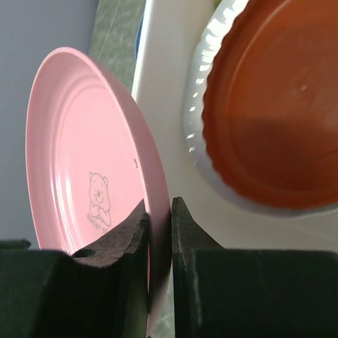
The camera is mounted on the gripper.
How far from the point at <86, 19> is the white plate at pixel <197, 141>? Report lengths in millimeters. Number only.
664
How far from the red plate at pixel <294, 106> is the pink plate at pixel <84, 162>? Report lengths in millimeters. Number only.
162
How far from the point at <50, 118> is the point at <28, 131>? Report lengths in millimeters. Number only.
29
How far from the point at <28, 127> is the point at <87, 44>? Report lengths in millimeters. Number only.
617
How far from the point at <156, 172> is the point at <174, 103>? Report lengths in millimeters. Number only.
180
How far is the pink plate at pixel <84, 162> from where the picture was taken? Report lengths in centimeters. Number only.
21.5
